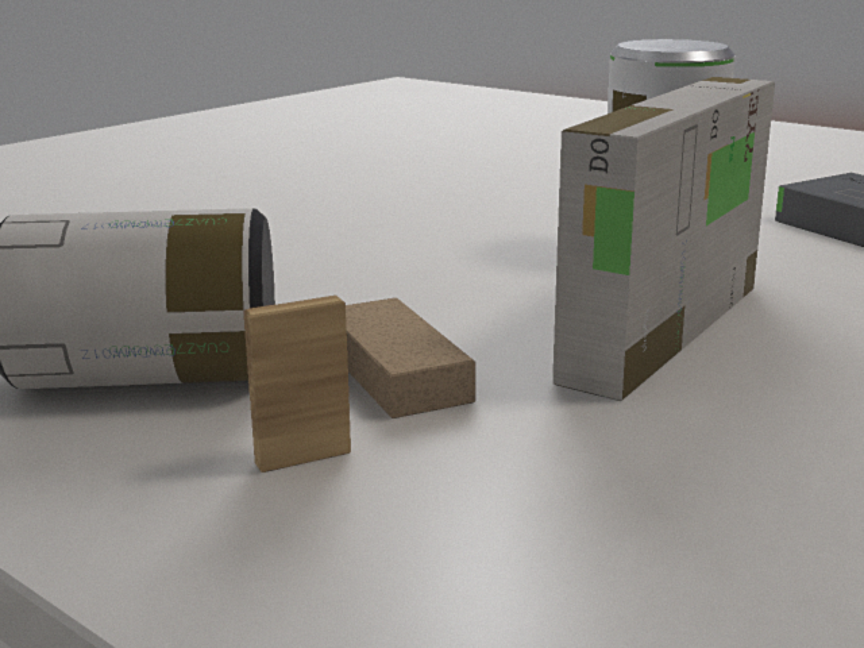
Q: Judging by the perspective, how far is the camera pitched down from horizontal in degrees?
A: ~21°
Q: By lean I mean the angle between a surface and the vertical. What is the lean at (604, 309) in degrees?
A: ~0°
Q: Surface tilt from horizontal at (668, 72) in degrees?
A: ~90°
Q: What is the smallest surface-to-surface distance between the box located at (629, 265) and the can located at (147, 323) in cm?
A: ~12.0 centimetres
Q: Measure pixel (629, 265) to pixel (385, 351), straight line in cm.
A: ~10.6 centimetres
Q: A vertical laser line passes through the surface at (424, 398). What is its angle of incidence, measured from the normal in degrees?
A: ~90°
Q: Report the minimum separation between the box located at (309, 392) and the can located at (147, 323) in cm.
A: ~4.6 centimetres
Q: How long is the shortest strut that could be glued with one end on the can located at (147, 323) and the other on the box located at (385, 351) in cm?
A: ~2.2 centimetres
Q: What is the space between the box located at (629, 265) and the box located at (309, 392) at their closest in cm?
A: ~10.2 centimetres
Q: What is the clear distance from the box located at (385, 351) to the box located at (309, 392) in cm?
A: ~2.8 centimetres
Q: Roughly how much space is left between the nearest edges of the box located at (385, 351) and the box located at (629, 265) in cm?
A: ~3.8 centimetres
